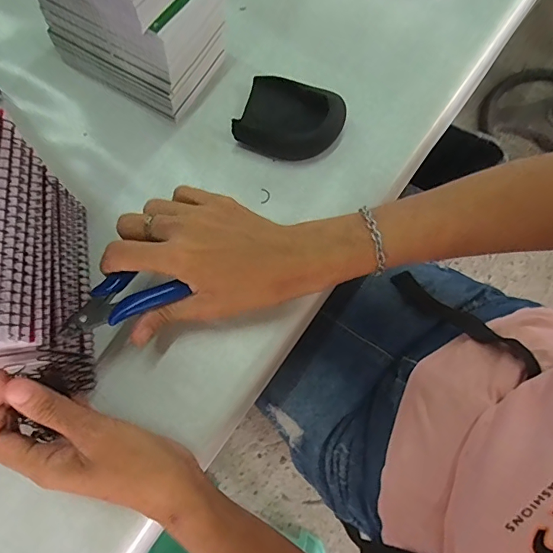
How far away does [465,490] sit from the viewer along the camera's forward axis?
287 millimetres

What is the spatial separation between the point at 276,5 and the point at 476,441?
0.424m

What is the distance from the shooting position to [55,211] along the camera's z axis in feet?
1.051

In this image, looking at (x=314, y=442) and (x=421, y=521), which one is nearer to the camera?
(x=421, y=521)

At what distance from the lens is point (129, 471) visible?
26.2 cm

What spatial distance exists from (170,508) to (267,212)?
0.230 metres

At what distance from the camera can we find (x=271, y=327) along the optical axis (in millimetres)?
348

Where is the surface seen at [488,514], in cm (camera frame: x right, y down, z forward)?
(11.9, 13.4, 24.6)

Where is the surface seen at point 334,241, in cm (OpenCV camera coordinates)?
(3.9, -2.4, 29.7)

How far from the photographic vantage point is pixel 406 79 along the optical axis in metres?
0.403

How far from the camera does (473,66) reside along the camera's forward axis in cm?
39.8

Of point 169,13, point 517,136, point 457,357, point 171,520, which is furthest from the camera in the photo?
point 517,136

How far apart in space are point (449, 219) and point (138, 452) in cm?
24.6

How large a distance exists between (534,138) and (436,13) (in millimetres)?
1035

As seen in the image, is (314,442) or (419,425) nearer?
(419,425)

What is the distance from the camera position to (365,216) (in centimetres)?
30.4

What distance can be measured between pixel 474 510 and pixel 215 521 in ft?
0.512

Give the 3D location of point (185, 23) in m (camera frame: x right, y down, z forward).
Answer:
(-0.069, -0.192, 0.333)

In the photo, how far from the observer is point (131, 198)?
379 mm

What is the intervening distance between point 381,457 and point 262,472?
73.0 cm

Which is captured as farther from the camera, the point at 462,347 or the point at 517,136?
the point at 517,136

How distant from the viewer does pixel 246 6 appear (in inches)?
16.75

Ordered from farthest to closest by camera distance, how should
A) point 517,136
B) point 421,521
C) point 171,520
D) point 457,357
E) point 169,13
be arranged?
point 517,136
point 457,357
point 421,521
point 169,13
point 171,520
